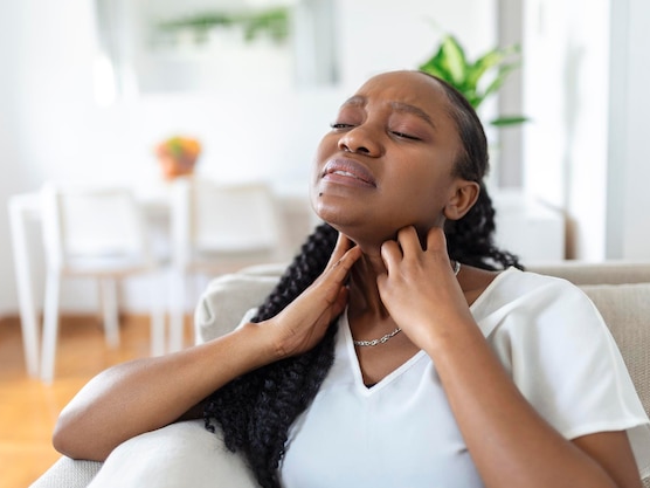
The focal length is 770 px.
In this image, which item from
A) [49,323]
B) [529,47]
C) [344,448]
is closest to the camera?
[344,448]

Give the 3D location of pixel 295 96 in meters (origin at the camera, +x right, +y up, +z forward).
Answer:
(-0.15, 0.76, 3.96)

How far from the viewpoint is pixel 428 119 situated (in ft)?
3.35

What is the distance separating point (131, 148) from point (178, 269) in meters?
1.14

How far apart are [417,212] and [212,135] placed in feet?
10.3

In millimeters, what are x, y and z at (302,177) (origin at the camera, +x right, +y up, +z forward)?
(-118, 345, 3979)

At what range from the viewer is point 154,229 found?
4.00m

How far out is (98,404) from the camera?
3.49ft

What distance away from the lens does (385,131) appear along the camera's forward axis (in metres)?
1.01

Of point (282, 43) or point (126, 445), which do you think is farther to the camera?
point (282, 43)

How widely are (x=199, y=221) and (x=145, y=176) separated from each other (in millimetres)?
1109

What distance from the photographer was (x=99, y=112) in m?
4.08

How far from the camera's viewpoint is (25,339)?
12.1 ft

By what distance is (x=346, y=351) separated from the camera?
1076 mm

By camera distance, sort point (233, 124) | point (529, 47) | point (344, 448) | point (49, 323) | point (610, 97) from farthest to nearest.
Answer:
point (233, 124) > point (49, 323) > point (529, 47) > point (610, 97) > point (344, 448)

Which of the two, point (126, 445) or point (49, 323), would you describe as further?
point (49, 323)

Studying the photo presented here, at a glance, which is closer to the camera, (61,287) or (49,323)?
(49,323)

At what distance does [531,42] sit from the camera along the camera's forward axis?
2718mm

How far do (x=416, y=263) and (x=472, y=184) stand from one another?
185mm

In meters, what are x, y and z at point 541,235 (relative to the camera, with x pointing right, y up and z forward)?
(0.58, 0.02, 2.06)

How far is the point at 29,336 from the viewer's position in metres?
3.37

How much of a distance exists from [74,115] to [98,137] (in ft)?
0.58

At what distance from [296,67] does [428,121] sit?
10.00 feet
